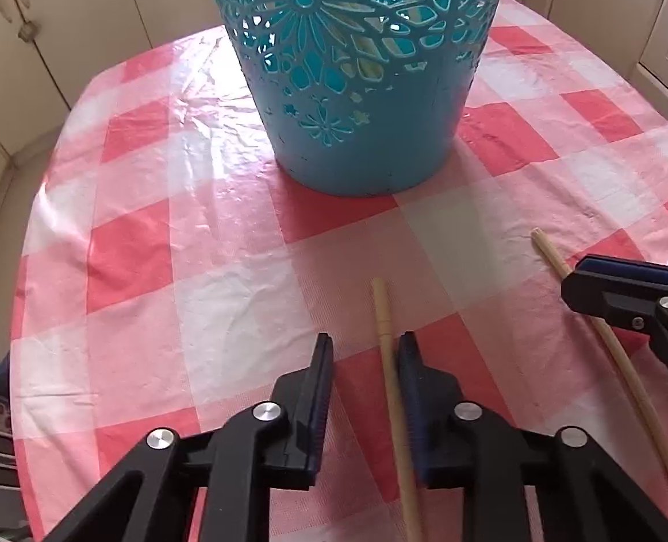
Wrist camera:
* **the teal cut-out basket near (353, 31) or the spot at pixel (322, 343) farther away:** The spot at pixel (322, 343)
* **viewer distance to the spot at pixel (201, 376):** 13.0 centimeters
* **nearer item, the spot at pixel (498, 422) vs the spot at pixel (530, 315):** The spot at pixel (498, 422)
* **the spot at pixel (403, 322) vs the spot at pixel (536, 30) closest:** The spot at pixel (403, 322)
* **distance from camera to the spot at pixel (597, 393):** 10.8 centimeters
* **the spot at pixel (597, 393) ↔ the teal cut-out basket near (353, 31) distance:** 16.0 centimeters
